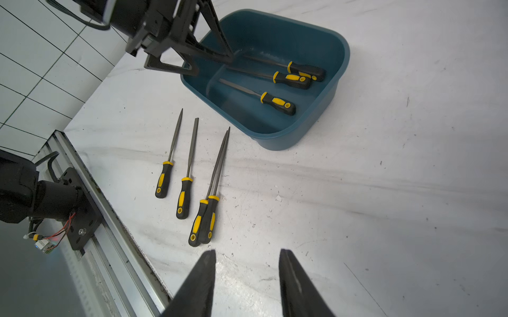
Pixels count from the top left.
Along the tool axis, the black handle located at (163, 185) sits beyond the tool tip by 188 mm.
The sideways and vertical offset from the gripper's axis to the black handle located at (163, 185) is 148 mm left and 85 mm down.
